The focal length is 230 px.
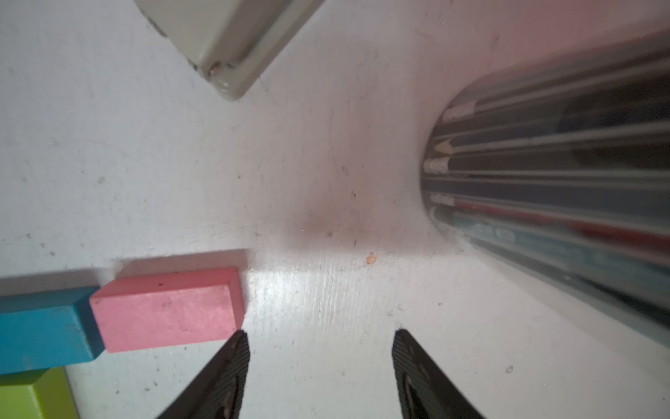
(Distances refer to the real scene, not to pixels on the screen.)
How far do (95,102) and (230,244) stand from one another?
0.077 metres

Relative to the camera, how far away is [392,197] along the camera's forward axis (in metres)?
0.118

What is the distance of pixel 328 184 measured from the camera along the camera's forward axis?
0.373 feet

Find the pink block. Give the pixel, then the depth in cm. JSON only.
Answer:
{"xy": [167, 307], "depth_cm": 10.6}

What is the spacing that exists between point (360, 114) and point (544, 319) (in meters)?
0.167

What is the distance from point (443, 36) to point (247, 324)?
16.2 centimetres

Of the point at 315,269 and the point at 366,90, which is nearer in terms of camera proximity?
the point at 366,90

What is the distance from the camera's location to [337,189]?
0.376ft

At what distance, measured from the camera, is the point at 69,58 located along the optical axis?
9.1cm

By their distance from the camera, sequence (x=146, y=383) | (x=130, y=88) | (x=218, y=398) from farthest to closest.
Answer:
(x=146, y=383) > (x=130, y=88) > (x=218, y=398)

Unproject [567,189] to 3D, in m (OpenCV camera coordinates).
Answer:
(0.056, -0.004, 0.054)

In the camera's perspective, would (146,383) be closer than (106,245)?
No

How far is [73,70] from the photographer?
0.092 meters

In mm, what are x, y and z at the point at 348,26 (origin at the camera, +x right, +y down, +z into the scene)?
(10, -72, 98)

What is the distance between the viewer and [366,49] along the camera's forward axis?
101mm

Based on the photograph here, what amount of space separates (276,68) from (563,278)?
0.382 feet

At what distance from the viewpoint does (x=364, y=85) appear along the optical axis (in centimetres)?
10.4

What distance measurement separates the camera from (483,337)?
147 mm
